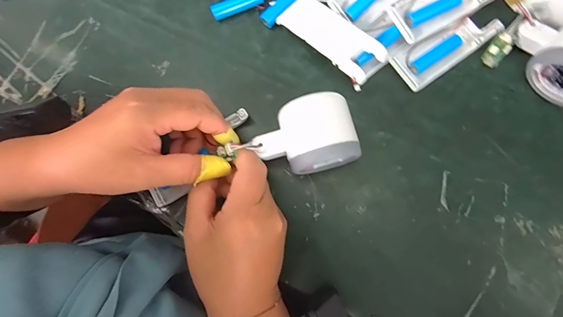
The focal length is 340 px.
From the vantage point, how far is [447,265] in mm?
284

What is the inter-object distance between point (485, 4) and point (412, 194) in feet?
0.623

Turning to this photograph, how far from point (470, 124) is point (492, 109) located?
0.082ft

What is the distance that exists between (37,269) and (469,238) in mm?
336

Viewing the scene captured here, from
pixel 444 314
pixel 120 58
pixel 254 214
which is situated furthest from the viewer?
pixel 120 58

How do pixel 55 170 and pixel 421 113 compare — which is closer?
pixel 55 170

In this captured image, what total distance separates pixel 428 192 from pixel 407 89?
9.6 cm

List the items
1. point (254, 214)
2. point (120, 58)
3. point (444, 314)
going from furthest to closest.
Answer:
point (120, 58) → point (444, 314) → point (254, 214)

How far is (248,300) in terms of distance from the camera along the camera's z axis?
25.8 centimetres

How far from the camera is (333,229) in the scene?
0.299m

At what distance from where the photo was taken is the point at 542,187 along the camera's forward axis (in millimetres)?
283

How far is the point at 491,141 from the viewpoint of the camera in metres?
0.293

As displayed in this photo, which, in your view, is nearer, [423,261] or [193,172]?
[193,172]

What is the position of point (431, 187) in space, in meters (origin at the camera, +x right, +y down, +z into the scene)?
(0.134, 0.025, 0.293)

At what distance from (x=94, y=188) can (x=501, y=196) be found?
12.84 inches

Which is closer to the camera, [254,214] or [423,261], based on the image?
[254,214]

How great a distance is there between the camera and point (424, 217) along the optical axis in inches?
11.50

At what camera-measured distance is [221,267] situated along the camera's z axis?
249mm

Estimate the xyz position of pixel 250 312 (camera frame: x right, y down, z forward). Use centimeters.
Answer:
(-2.1, 11.2, 25.8)

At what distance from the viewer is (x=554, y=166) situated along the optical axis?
28.3cm

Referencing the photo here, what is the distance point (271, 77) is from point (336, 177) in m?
0.113

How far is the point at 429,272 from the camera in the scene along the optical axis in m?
0.285

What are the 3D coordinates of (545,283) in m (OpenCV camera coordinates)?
(0.218, 0.102, 0.271)
